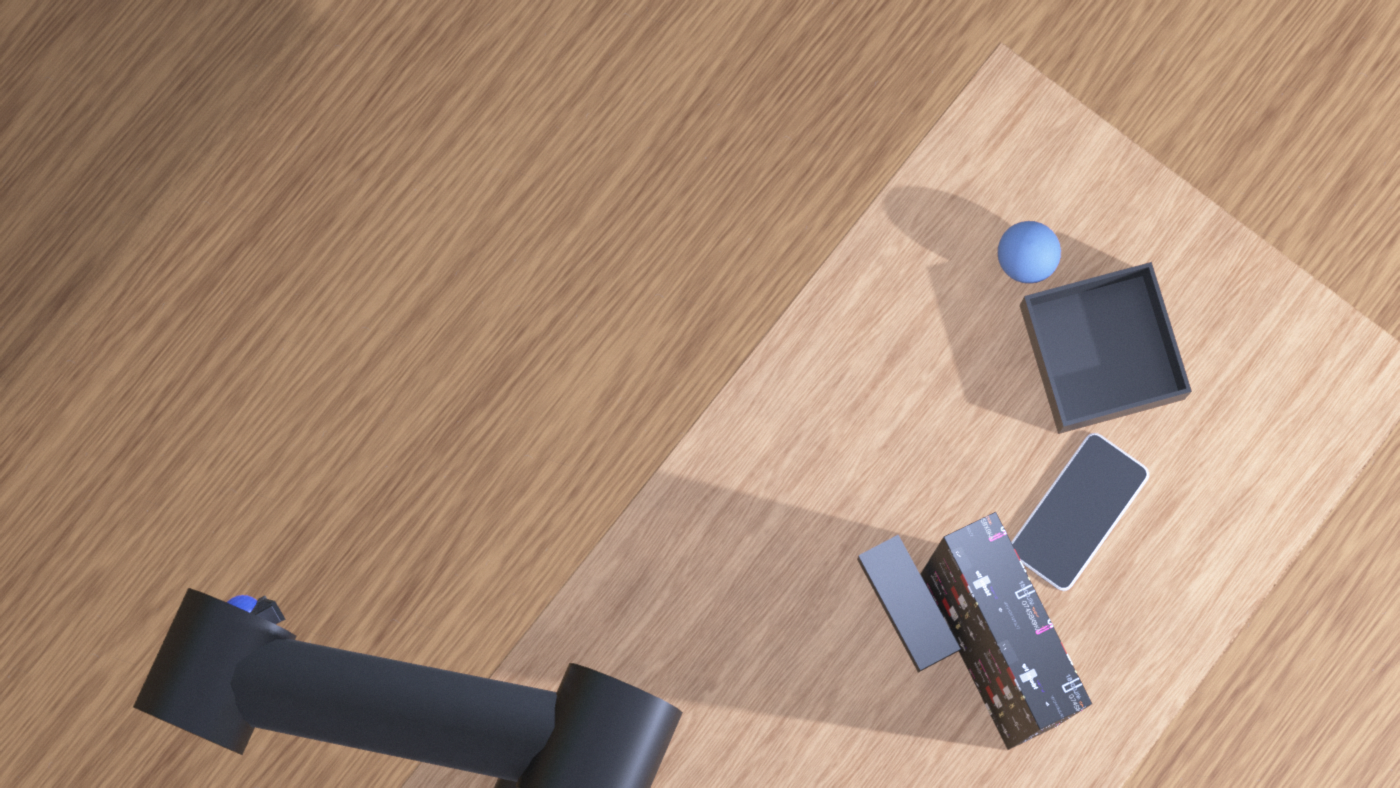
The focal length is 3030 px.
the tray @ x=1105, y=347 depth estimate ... 3.22 metres
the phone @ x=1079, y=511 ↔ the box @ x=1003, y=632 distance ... 0.34 metres
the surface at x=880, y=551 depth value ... 3.15 metres
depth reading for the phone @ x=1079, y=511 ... 3.18 metres
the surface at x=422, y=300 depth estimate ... 4.18 metres
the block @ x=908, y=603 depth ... 3.14 metres
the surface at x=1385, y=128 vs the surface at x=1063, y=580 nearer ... the surface at x=1063, y=580
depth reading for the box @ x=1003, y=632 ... 2.88 metres
